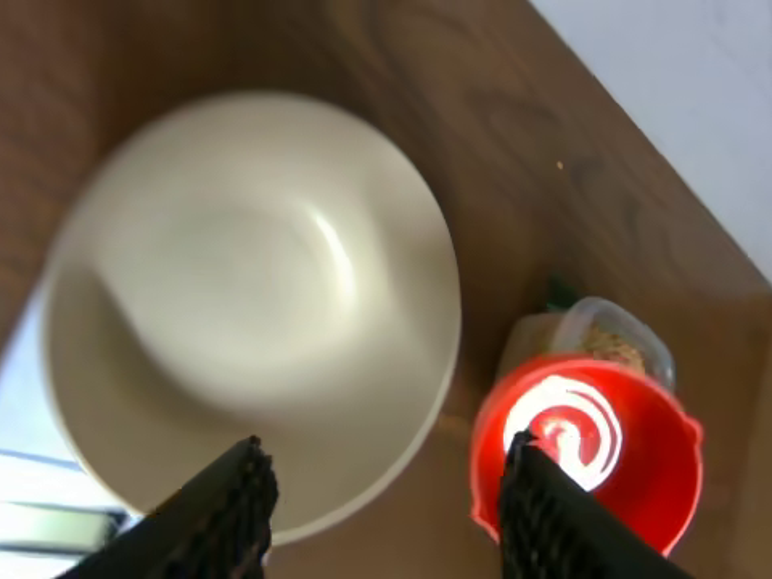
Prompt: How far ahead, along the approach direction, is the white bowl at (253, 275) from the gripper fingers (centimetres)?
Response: About 16 centimetres, forward only.

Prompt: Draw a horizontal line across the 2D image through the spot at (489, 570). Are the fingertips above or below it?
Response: In the 2D image, the fingertips are above the spot at (489, 570).

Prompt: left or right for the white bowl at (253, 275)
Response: Left for the white bowl at (253, 275).

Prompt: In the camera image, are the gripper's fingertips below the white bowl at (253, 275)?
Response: Yes.

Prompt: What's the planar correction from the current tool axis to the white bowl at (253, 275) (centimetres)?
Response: Go 7 centimetres to the left and 3 centimetres down.

